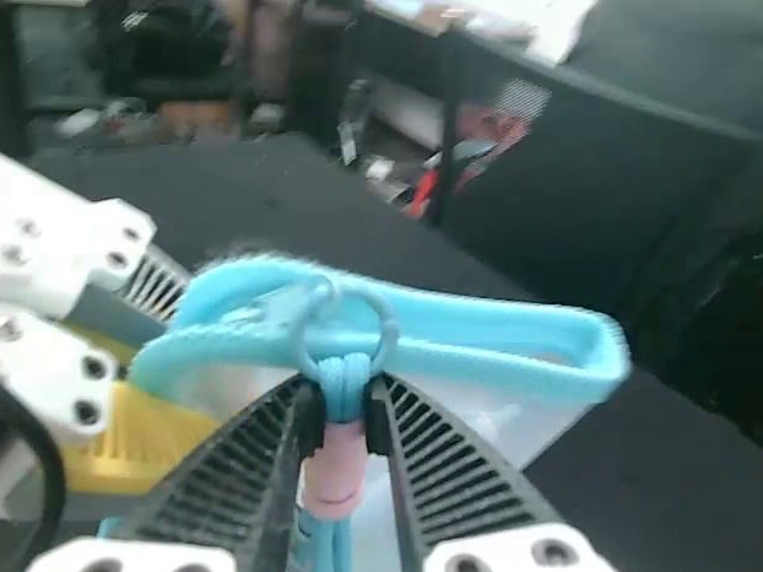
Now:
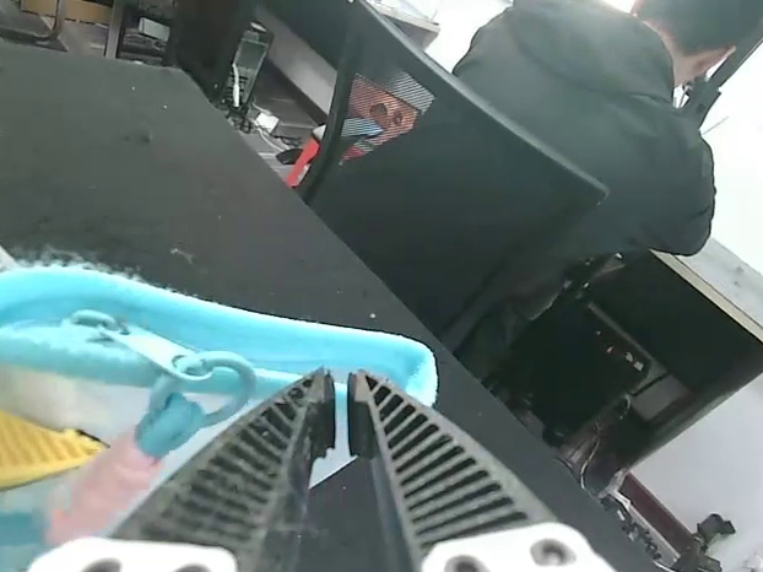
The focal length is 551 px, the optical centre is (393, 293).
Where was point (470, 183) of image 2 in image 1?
[600, 174]
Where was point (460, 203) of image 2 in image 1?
[593, 197]
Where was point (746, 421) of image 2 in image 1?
out of view
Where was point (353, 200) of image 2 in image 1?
[478, 219]
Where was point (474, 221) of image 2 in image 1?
[612, 213]
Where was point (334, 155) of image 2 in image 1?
[451, 181]
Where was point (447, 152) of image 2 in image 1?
[568, 148]
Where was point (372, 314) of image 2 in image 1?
hidden
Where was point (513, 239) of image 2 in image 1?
[661, 223]
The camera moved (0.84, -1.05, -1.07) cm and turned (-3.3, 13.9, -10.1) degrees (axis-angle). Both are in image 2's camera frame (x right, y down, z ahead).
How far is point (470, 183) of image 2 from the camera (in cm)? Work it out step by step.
Same point in image 1: (600, 174)
Lens distortion: small
With the camera's turn undone = (600, 174) rotated by (3.3, -13.9, 10.1) degrees = (479, 174)
Shift in x = 479 - 470 = 9 px, too small to triangulate
Estimated depth ≈ 74.9 cm
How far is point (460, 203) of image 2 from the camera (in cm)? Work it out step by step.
Same point in image 1: (593, 197)
Lens distortion: small
With the camera's turn undone = (593, 197) rotated by (3.3, -13.9, 10.1) degrees = (469, 194)
Shift in x = 469 - 460 = 9 px, too small to triangulate
Estimated depth ≈ 76.8 cm
